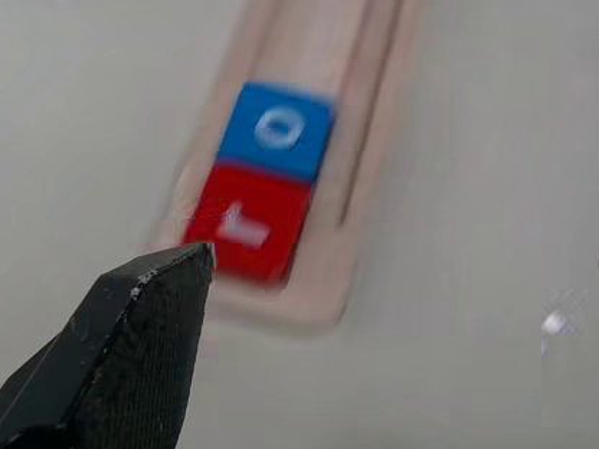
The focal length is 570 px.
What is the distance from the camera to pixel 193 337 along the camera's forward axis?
0.308 ft

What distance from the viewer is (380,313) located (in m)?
0.167

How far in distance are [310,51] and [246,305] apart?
0.093 metres

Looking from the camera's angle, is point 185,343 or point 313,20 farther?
point 313,20

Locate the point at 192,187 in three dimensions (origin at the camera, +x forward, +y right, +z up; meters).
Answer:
(0.180, -0.033, 0.011)

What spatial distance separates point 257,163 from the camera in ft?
0.577

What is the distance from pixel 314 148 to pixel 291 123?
0.012 metres

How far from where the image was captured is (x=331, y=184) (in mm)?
179

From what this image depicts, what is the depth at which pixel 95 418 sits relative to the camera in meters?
0.063

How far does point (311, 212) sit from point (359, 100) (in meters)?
0.045

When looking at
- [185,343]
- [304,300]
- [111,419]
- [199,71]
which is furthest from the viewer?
[199,71]

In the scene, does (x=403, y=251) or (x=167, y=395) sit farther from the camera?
(x=403, y=251)

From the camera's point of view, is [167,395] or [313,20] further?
[313,20]

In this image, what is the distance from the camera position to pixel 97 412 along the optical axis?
0.206 ft

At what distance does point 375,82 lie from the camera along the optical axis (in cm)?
19.6

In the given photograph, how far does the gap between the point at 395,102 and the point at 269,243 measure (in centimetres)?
6.9

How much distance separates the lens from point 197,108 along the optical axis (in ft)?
0.628

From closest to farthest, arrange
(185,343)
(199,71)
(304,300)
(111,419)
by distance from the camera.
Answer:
(111,419), (185,343), (304,300), (199,71)

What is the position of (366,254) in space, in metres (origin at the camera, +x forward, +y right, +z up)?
(0.174, 0.021, -0.009)

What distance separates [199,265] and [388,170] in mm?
101

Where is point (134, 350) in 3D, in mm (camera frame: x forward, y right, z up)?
(71, -20, -15)

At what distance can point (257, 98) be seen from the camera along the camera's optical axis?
0.607 feet
